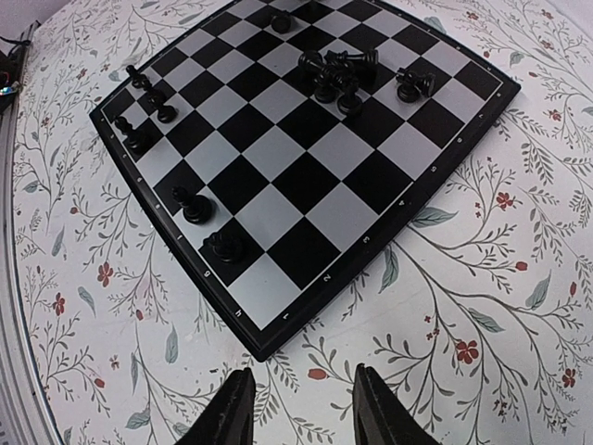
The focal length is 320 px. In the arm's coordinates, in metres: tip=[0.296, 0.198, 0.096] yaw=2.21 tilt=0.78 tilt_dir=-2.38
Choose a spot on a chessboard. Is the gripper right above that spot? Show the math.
Chessboard: pixel (274, 190)
Spot straight below the gripper: (321, 355)
Gap right in the image ≈ -0.024 m
Gap up in the image ≈ 0.102 m
Image right, in the arm's axes = (cos(yaw), sin(yaw)) = (cos(2.21), sin(2.21)) = (-0.597, 0.803)
Image up, in the arm's axes = (-sin(yaw), cos(yaw)) = (-0.803, -0.597)
Move = gap right * image right + gap up * image up = -0.024 * (-0.597, 0.803) + 0.102 * (-0.803, -0.597) = (-0.068, -0.080) m
Goal = tip + move = (0.296, 0.198) + (-0.068, -0.080) = (0.228, 0.118) m
Distance to move = sqrt((-0.068)^2 + (-0.080)^2) = 0.105 m
Lined up (within 0.02 m)? 0.105 >= 0.02, so no
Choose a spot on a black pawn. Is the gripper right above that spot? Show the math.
Black pawn: pixel (196, 206)
Spot straight below the gripper: (321, 355)
Gap right in the image ≈ -0.072 m
Gap up in the image ≈ 0.092 m
Image right, in the arm's axes = (cos(yaw), sin(yaw)) = (cos(2.21), sin(2.21)) = (-0.597, 0.803)
Image up, in the arm's axes = (-sin(yaw), cos(yaw)) = (-0.803, -0.597)
Move = gap right * image right + gap up * image up = -0.072 * (-0.597, 0.803) + 0.092 * (-0.803, -0.597) = (-0.031, -0.113) m
Goal = tip + move = (0.296, 0.198) + (-0.031, -0.113) = (0.265, 0.085) m
Distance to move = sqrt((-0.031)^2 + (-0.113)^2) = 0.117 m
Lined up (within 0.02 m)? 0.117 >= 0.02, so no
